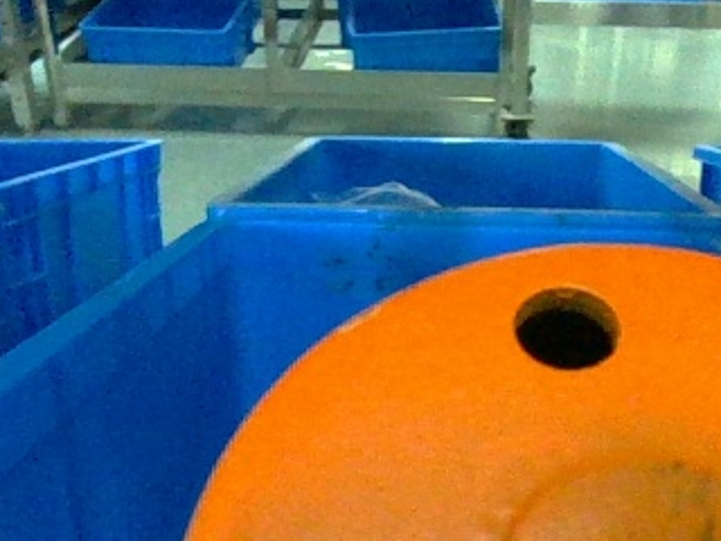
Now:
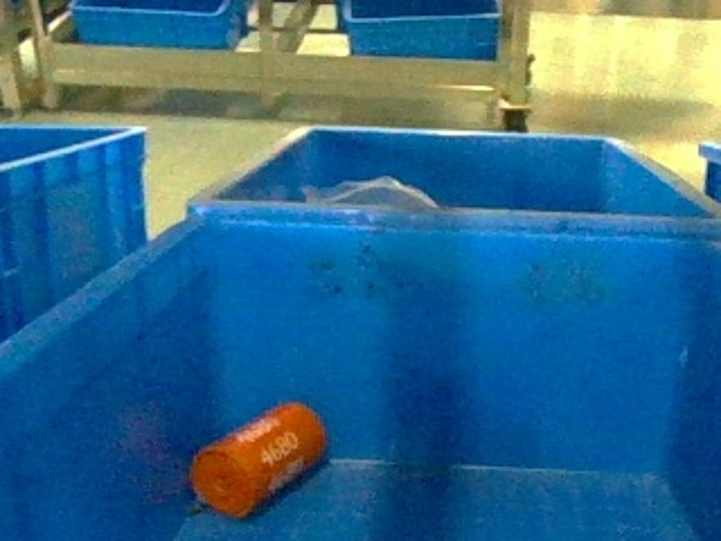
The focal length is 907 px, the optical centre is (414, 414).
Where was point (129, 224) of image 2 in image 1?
[146, 231]
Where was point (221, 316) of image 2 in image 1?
[241, 310]
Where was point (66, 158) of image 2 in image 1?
[88, 169]
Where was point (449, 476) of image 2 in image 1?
hidden
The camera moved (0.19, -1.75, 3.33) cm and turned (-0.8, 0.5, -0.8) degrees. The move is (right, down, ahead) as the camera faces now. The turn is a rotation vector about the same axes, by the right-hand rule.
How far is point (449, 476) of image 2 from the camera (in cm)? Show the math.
Match in image 1: hidden, so can't triangulate
Depth ≈ 58.0 cm
